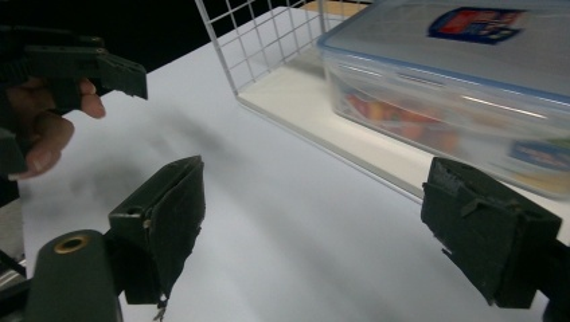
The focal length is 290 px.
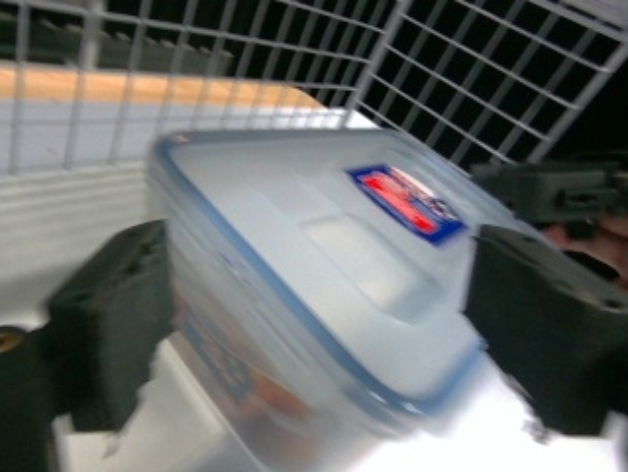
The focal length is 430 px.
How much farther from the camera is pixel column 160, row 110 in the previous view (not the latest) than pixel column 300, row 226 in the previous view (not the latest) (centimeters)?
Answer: 17.0 centimeters.
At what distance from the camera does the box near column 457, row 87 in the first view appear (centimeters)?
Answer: 16.2 centimeters.
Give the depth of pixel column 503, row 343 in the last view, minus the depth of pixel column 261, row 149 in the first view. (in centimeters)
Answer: -19.5 centimeters.
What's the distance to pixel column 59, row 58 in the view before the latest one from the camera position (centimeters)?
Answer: 19.9 centimeters.
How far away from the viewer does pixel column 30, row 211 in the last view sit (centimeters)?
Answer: 18.1 centimeters.
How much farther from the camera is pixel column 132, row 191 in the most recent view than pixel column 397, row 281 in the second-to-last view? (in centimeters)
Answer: 5.3 centimeters.
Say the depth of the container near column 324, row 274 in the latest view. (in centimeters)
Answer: 12.9 centimeters.
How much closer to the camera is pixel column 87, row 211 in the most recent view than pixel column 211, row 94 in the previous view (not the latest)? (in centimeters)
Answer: 18.6 centimeters.
